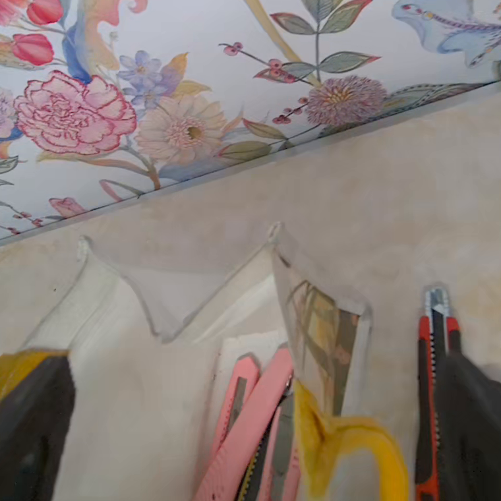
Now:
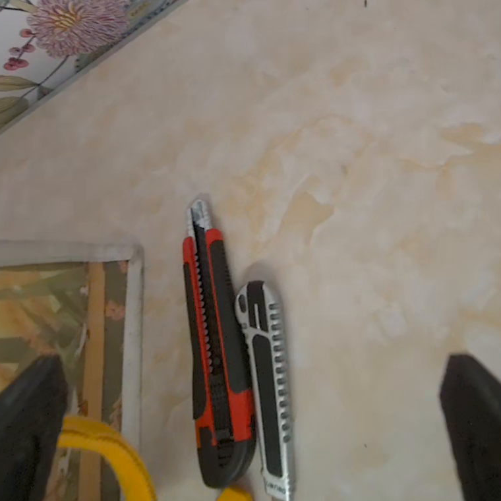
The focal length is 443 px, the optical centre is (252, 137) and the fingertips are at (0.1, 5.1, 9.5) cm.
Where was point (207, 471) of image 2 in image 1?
out of view
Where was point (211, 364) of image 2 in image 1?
[438, 439]
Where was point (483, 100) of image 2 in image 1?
out of view
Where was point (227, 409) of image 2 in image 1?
[456, 486]
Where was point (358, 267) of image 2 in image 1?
out of view
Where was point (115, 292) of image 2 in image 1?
[345, 339]
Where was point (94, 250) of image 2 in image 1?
[335, 297]
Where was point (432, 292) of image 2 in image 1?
out of view
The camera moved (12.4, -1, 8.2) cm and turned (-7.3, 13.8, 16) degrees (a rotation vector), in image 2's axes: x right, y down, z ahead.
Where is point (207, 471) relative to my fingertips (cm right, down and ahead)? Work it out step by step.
Same point in image 1: out of view, so can't triangulate
Depth by eye: about 26.6 cm
Right of the camera: about -2.7 cm
Down from the camera: about 18.7 cm
From the fingertips = (right, down, depth) - fingertips = (-2.7, 18.7, 26.6) - (0.1, 5.1, 9.5) = (-2.8, 13.6, 17.1) cm
Between the fingers? no
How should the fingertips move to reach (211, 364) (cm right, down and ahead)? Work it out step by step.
Same point in image 1: (438, 439)
Lens distortion: small
Without the rotation = (438, 439) rotated by (7.3, -13.8, -16) degrees = (372, 304)
Parallax in x = 372 - 211 = 161 px
Pixels from centre = 372 - 252 = 120 px
Depth = (focal length * move right - pixels from centre * move ahead) / parallax = (443 * 12.4 - 120 * 8.2) / 161 = (5493.2 - 984) / 161 = 4509.2 / 161 = 28.0 cm
Right of the camera: about -2.6 cm
Down from the camera: about 13.4 cm
From the fingertips = (right, down, depth) - fingertips = (-2.6, 13.4, 28.0) - (0.1, 5.1, 9.5) = (-2.7, 8.3, 18.5) cm
Between the fingers? no
